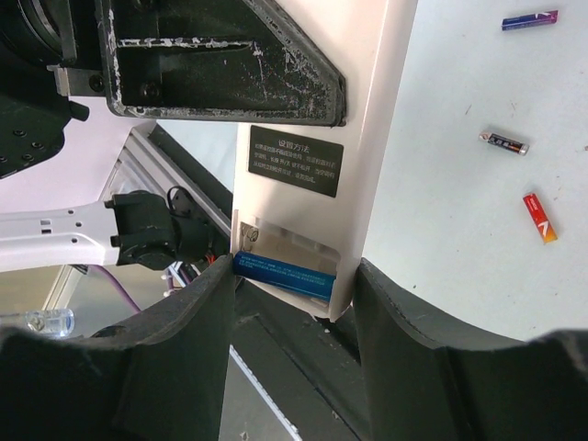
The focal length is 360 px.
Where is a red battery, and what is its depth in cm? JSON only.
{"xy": [544, 225], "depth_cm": 29.9}
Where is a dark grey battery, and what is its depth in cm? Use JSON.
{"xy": [491, 138], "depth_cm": 33.2}
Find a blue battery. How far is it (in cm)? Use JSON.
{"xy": [303, 280], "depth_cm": 12.7}
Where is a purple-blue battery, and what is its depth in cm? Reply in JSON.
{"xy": [539, 18], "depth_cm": 31.7}
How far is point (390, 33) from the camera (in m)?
0.095
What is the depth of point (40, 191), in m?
0.641
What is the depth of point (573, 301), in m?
0.289
